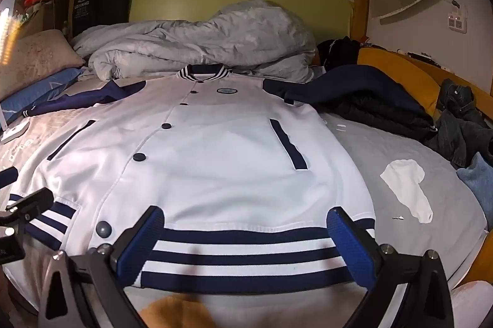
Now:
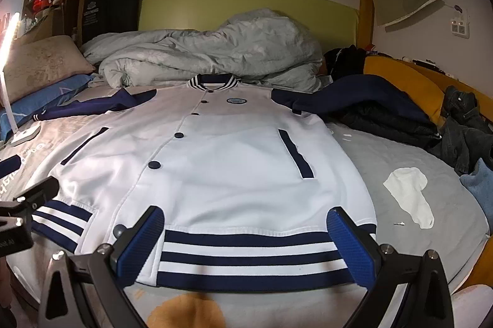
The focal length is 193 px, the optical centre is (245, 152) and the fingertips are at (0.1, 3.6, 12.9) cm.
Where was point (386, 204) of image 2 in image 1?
[384, 197]
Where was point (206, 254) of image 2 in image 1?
[194, 252]
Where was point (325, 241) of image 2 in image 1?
[321, 237]
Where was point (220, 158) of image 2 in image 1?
[209, 149]
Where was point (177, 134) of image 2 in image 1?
[164, 125]
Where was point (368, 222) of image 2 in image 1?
[366, 216]
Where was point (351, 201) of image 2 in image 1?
[348, 195]
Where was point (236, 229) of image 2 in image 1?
[225, 225]
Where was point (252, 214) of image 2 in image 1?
[242, 209]
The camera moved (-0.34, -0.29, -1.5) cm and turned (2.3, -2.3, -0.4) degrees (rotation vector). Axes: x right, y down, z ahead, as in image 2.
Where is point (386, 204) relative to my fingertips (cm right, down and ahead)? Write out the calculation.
Match in image 1: (384, 197)
Lens distortion: too large to triangulate
Depth ≈ 19.8 cm
Right of the camera ≈ 18.7 cm
Down from the camera ≈ 7.0 cm
Offset = (right, down, depth) - fingertips = (18.7, 7.0, 19.8) - (0.1, 3.6, 12.9) = (18.6, 3.4, 6.9) cm
Between the fingers? no
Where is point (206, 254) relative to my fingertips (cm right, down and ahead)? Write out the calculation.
Match in image 1: (194, 252)
Lens distortion: too large to triangulate
Depth ≈ 15.6 cm
Right of the camera ≈ -3.5 cm
Down from the camera ≈ 9.4 cm
Offset = (right, down, depth) - fingertips = (-3.5, 9.4, 15.6) - (0.1, 3.6, 12.9) = (-3.6, 5.8, 2.7) cm
Between the fingers? no
